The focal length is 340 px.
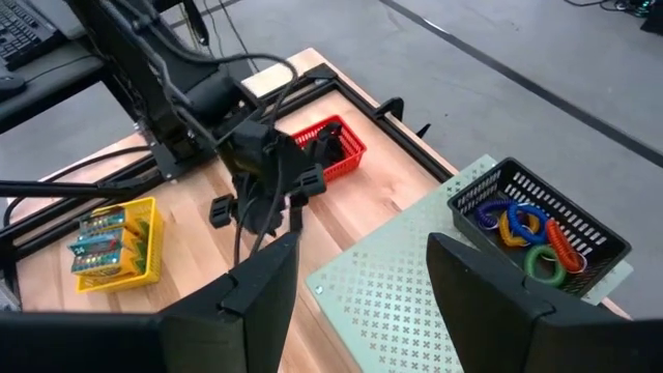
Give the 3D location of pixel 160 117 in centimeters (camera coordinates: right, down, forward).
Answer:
(-29.6, -12.2, 57.8)

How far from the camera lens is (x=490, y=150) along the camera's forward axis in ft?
5.70

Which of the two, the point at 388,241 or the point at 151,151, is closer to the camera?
the point at 388,241

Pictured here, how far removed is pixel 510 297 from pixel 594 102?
2.35 metres

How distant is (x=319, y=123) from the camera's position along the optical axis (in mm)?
673

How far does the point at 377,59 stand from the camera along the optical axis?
223.5 cm

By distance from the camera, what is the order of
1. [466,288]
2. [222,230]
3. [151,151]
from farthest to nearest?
[151,151], [222,230], [466,288]

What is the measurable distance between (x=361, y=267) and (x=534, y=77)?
2.13 metres

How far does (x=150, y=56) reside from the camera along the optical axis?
1.233 ft

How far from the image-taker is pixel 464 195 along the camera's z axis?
40.6 centimetres

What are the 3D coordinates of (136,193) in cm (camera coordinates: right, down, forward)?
(-39.2, 1.0, 67.2)

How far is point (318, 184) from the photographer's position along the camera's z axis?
0.48 meters

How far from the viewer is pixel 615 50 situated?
207.9 cm

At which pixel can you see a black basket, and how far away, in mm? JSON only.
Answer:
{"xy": [539, 222], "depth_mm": 406}

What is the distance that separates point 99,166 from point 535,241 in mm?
826

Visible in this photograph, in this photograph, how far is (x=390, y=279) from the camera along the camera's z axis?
0.40m

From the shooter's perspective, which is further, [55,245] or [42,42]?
[42,42]

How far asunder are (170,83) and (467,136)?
1.70 metres
